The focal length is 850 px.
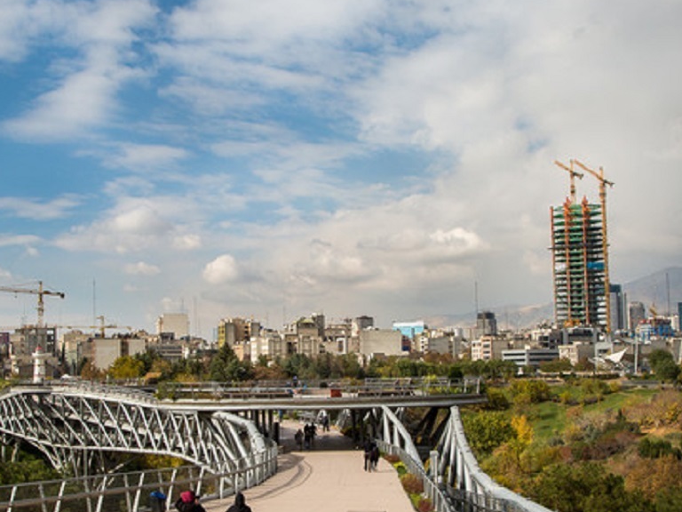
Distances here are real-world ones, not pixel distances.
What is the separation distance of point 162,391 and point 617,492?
4065 centimetres

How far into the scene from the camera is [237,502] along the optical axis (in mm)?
12650

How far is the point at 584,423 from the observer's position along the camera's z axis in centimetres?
6342

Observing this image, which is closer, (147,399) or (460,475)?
(460,475)

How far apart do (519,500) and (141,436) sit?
52.7 metres

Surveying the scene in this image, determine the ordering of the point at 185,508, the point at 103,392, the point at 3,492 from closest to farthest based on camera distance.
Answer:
the point at 185,508 < the point at 3,492 < the point at 103,392

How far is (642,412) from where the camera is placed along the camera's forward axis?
2523 inches

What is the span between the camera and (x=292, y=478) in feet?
98.0

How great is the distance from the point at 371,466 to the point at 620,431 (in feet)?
101

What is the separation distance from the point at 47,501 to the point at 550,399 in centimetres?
6731

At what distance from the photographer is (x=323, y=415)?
74987 millimetres

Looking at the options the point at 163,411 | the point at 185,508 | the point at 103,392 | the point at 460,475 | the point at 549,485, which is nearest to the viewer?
the point at 185,508

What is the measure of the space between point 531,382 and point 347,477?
52031 mm

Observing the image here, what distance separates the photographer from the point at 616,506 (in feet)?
102

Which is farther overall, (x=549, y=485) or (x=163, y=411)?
(x=163, y=411)

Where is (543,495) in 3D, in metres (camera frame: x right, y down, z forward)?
(7.70, 9.15, 33.00)

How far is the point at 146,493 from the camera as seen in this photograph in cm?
2331

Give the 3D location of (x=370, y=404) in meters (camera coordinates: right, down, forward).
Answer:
(1.68, 8.51, 49.01)

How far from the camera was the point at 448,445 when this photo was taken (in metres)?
51.5

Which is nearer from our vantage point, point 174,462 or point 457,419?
point 457,419

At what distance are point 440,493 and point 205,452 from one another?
108ft

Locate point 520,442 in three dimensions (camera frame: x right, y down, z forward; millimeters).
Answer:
(11926, 12441, 57659)

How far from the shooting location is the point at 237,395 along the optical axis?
6402 centimetres
